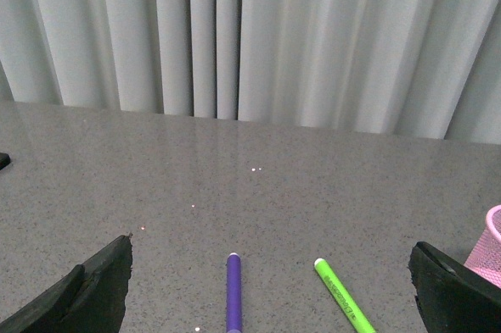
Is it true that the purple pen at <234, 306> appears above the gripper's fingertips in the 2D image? No
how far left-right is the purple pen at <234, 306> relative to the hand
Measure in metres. Left: 0.010 m
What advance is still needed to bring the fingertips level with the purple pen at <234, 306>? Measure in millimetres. 144 mm
